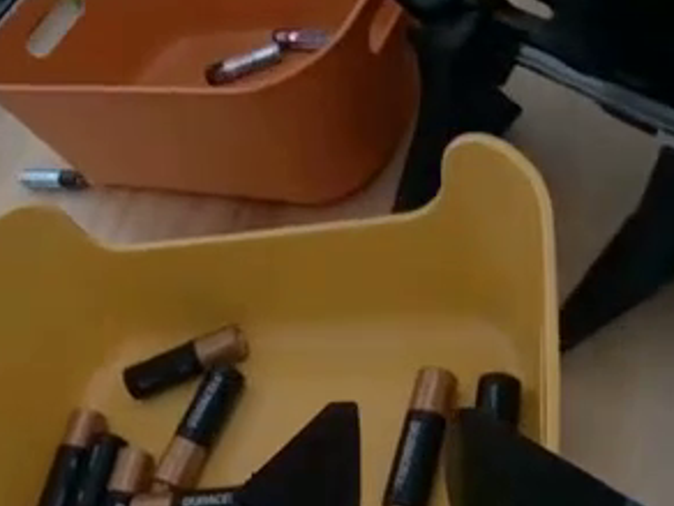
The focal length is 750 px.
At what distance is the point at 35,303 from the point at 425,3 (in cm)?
18.0

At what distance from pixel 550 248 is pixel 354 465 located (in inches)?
4.39

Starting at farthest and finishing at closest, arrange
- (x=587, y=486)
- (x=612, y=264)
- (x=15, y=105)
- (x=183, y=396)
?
(x=15, y=105), (x=183, y=396), (x=612, y=264), (x=587, y=486)

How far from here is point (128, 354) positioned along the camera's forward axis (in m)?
0.30

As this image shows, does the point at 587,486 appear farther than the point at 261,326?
No

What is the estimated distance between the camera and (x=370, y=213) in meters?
0.32

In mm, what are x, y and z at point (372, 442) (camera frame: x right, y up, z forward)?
(12, -64, 250)

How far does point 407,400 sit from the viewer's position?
256mm

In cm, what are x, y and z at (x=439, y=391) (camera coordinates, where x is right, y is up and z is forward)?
(3.4, -4.6, 24.3)

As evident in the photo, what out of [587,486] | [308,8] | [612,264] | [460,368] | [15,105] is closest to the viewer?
[587,486]

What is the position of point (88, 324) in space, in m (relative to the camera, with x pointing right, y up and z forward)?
(-0.099, -0.029, 0.295)

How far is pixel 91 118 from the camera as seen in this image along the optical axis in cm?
33.1

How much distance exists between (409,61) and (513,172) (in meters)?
0.14

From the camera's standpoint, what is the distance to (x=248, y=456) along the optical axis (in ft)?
0.86

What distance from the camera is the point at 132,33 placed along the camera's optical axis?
17.13 inches

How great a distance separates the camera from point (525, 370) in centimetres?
24.4

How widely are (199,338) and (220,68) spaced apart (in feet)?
0.59

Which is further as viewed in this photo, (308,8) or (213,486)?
(308,8)

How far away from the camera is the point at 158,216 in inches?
14.56

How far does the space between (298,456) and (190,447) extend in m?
0.19

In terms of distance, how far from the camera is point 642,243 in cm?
22.7

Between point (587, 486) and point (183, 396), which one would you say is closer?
point (587, 486)

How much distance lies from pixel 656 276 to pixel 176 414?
0.18m
